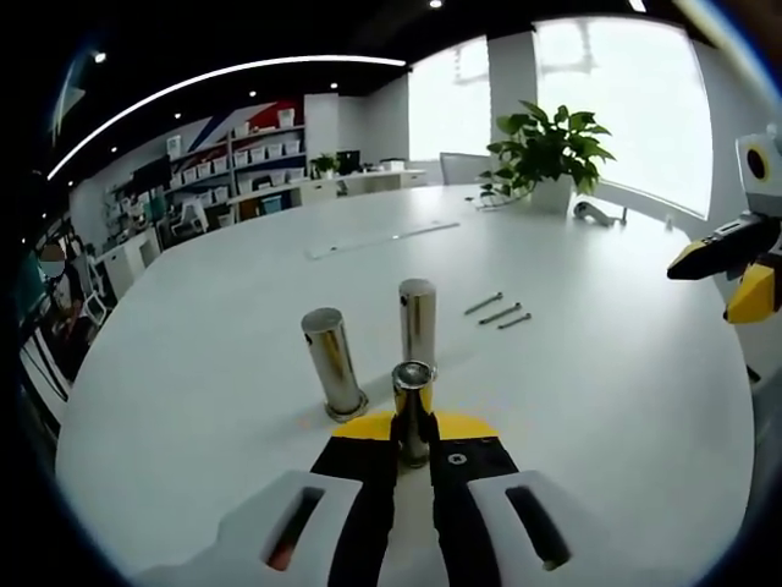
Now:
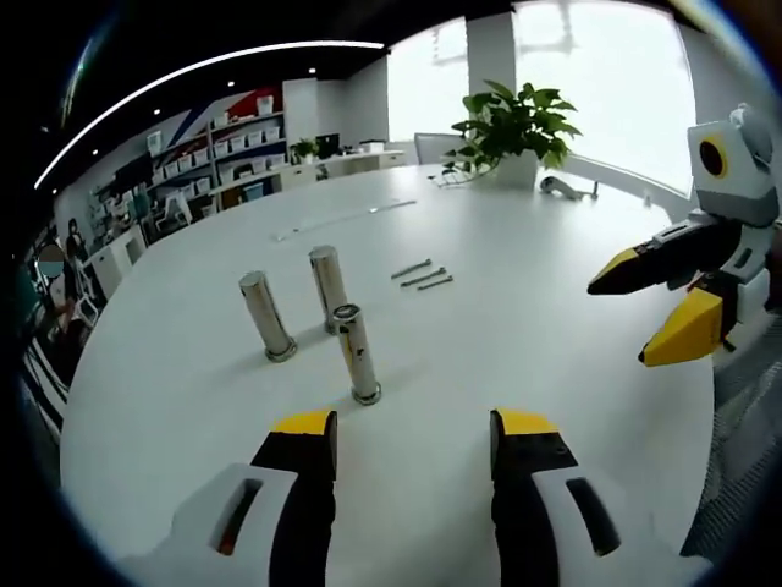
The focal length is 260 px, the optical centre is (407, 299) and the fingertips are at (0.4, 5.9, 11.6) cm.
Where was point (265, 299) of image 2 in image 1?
[341, 351]
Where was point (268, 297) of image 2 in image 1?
[344, 351]
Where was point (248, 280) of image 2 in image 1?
[317, 325]
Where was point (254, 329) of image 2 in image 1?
[314, 376]
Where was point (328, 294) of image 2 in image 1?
[414, 338]
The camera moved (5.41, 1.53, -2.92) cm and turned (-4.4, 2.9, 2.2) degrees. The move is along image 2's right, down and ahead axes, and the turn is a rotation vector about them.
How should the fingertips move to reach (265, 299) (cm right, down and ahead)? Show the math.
Same point in image 1: (341, 351)
Lens distortion: too large to triangulate
Estimated depth ≈ 14.9 cm
Right of the camera ≈ -9.1 cm
Down from the camera ≈ -0.1 cm
Offset = (right, down, depth) - fingertips = (-9.1, -0.1, 14.9) - (0.4, 5.9, 11.6) = (-9.5, -6.0, 3.3) cm
Would closing now pinch that exact spot? no
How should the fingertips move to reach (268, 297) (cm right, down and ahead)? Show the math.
Same point in image 1: (344, 351)
Lens distortion: too large to triangulate
Estimated depth ≈ 15.1 cm
Right of the camera ≈ -9.0 cm
Down from the camera ≈ -0.1 cm
Offset = (right, down, depth) - fingertips = (-9.0, -0.1, 15.1) - (0.4, 5.9, 11.6) = (-9.4, -6.0, 3.5) cm
Would closing now pinch that exact spot? no
